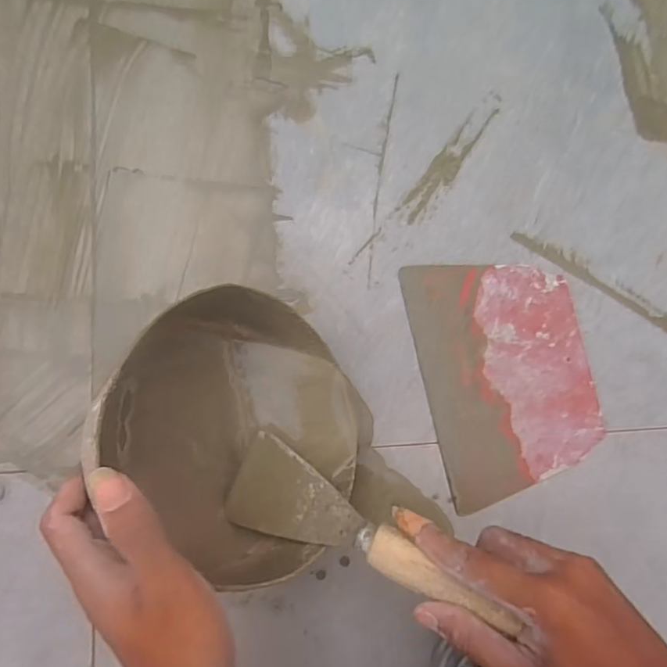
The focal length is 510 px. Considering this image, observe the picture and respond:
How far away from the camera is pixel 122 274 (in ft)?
1.420

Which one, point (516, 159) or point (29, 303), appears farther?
point (516, 159)

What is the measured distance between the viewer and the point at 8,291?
1.397ft

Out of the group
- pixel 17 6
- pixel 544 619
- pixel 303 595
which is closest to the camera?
pixel 544 619

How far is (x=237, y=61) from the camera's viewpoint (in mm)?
463

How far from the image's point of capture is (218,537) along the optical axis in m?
0.348

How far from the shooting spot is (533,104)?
475 millimetres

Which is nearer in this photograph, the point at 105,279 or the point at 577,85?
the point at 105,279

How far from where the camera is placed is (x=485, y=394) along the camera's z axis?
17.26 inches

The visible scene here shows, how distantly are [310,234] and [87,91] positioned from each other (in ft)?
0.772

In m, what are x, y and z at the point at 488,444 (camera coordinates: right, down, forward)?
(0.133, 0.095, 0.434)

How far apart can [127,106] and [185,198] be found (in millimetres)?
98

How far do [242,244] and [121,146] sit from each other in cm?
13.7

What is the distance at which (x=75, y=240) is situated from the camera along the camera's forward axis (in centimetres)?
43.6

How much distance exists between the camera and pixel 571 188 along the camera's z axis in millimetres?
470

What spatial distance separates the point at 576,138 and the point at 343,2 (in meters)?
0.253

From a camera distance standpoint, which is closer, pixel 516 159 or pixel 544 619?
pixel 544 619

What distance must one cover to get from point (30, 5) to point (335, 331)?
39.8 centimetres

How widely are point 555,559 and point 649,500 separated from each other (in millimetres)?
224

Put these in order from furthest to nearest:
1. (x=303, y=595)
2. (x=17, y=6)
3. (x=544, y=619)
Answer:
(x=17, y=6), (x=303, y=595), (x=544, y=619)

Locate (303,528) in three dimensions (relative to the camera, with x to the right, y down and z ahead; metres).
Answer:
(-0.019, 0.128, 0.336)

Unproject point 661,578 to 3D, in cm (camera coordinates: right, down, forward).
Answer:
(28.3, 21.1, 43.3)

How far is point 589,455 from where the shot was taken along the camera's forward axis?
0.437m
